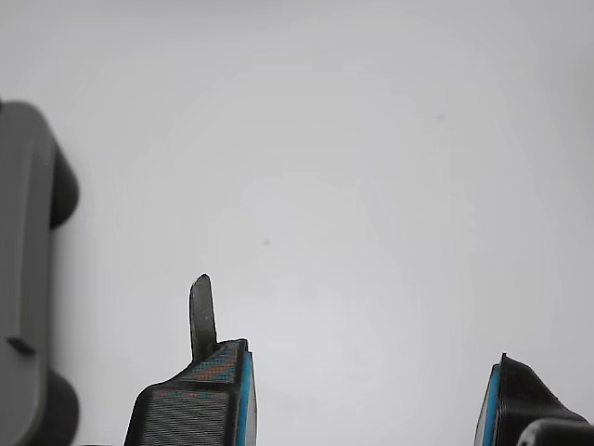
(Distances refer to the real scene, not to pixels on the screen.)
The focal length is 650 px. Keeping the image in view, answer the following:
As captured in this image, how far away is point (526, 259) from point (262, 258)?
131 mm

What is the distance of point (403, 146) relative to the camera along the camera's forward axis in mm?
334

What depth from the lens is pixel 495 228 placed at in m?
0.313

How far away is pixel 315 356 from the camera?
28.5cm

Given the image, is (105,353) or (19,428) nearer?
(19,428)

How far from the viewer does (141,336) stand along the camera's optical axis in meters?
0.289

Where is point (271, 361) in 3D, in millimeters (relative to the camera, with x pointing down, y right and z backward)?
(56, -16, -284)

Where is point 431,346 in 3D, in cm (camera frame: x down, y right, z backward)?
(4.9, 5.6, -28.6)

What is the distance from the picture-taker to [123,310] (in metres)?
0.294

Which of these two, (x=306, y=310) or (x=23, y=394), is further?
(x=306, y=310)

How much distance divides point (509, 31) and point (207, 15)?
0.194m

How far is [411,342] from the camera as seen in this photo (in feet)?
0.940

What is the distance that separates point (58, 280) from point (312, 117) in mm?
160

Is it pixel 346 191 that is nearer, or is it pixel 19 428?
pixel 19 428

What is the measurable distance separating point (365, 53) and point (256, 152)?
0.094 metres

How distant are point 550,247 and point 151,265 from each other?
0.658 ft

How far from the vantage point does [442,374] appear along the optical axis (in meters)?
0.280

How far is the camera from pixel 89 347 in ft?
0.938

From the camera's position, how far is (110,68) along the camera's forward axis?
1.176 ft

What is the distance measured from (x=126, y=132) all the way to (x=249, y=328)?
0.434 feet

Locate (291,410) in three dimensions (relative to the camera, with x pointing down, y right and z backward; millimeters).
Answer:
(76, -7, -274)
